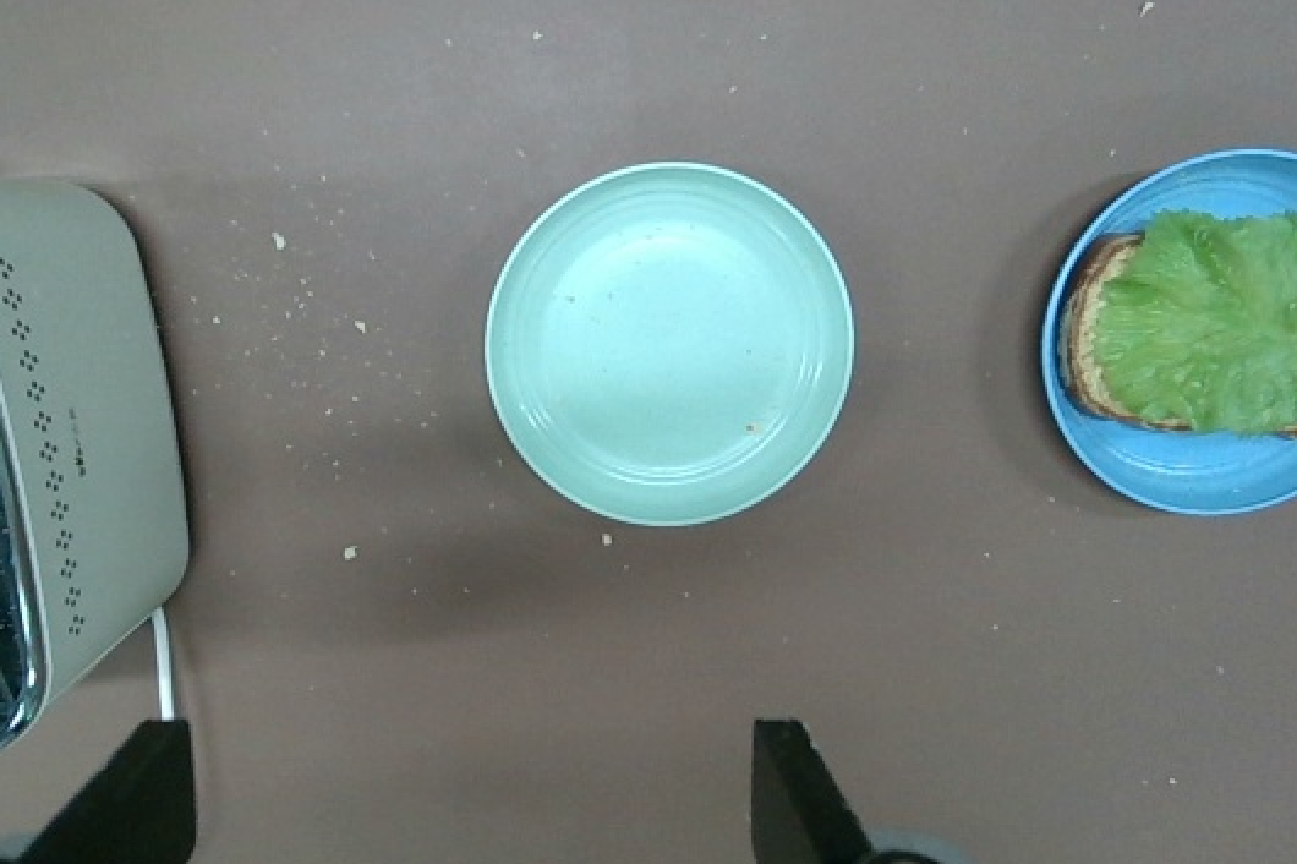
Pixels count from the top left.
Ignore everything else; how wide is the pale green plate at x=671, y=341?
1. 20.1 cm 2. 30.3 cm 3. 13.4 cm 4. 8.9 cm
1

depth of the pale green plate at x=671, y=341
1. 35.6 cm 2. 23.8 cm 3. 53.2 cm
3

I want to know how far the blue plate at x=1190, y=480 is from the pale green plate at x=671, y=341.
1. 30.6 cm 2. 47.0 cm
1

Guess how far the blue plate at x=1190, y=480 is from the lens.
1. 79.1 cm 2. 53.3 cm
2

